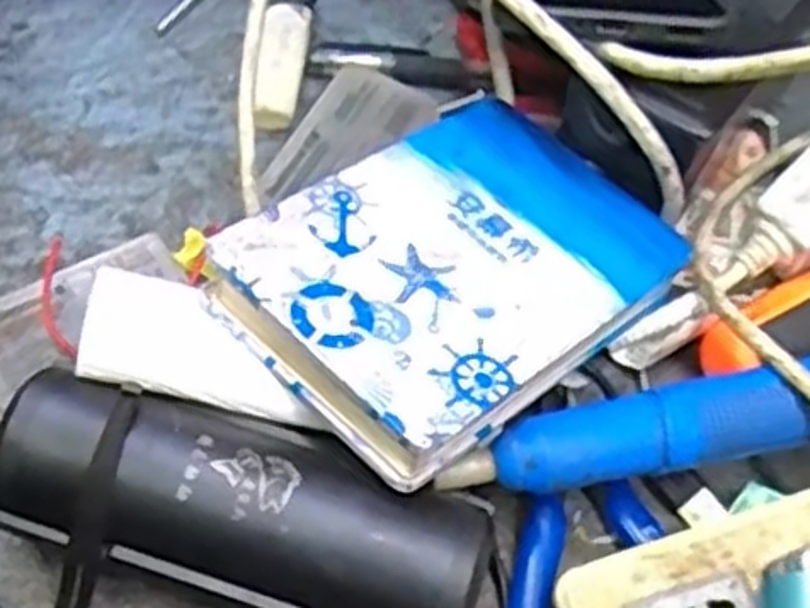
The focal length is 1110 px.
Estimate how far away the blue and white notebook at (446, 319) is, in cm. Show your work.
Opposite edges: (288, 388), (576, 155)
Actual size ~ 12.2 cm
Size in the image = sqrt((576 - 288)**2 + (388 - 155)**2) = 370 px
Depth = focal length * actual size / size in the image = 1110 * 12.2 / 370 = 36.6 cm
